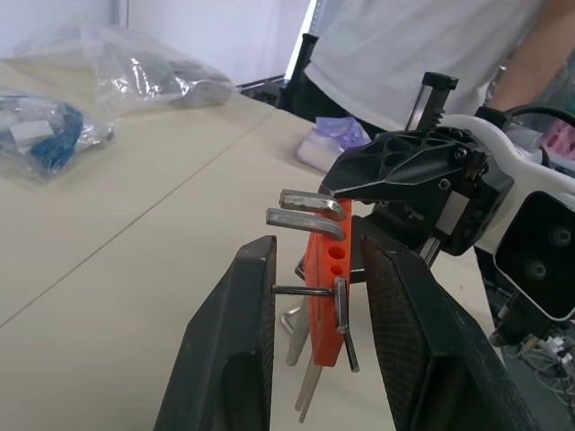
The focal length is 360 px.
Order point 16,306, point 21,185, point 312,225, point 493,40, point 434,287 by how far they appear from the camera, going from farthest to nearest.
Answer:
point 493,40, point 21,185, point 16,306, point 312,225, point 434,287

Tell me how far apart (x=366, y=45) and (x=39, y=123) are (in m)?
0.639

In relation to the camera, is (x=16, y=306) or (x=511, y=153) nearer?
(x=511, y=153)

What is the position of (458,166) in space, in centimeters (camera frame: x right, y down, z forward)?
(6.9, -2.1, 14.3)

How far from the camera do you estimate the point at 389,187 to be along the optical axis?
0.443 ft

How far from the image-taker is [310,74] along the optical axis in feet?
2.871

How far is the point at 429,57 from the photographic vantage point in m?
0.720

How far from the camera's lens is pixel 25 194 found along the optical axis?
33.9 cm

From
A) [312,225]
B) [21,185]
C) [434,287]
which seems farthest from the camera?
[21,185]

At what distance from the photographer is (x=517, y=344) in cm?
18.2

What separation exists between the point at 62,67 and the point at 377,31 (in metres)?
0.600

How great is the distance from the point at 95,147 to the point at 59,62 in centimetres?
22.5

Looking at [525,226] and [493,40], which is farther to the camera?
[493,40]

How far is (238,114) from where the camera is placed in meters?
0.688

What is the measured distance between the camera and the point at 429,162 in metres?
0.141

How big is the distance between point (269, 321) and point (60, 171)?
1.308 feet

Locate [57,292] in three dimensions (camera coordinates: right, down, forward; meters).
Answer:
(-0.174, 0.056, 0.266)

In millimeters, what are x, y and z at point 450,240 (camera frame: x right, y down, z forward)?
(70, 9, 153)

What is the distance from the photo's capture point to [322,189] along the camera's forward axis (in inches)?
4.96

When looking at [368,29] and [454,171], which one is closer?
[454,171]

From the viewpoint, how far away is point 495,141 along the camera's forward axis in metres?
0.153

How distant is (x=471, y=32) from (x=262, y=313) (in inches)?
32.32

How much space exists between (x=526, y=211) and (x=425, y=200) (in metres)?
0.038
